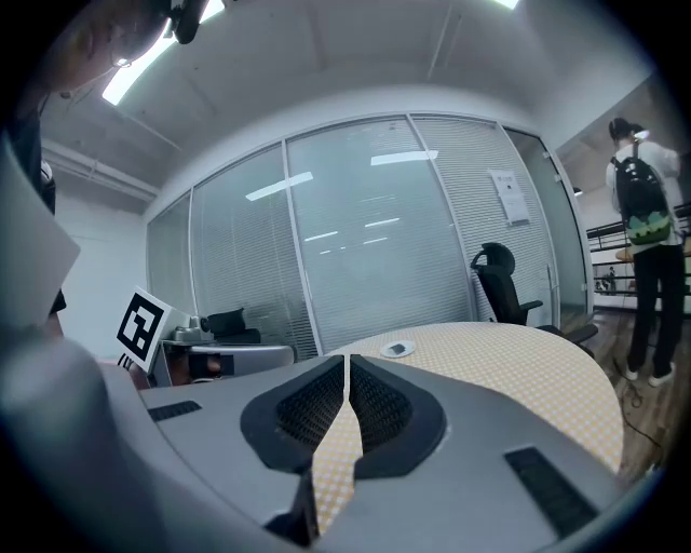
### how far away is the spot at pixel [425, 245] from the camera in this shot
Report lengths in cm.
98.5 centimeters

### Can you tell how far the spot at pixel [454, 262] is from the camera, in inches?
38.0 inches

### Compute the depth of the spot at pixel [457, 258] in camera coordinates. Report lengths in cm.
96.3 centimeters

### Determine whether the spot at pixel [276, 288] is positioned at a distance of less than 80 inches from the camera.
yes

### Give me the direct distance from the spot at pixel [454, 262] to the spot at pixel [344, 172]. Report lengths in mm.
975 millimeters

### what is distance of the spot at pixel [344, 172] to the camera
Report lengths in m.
1.046 meters

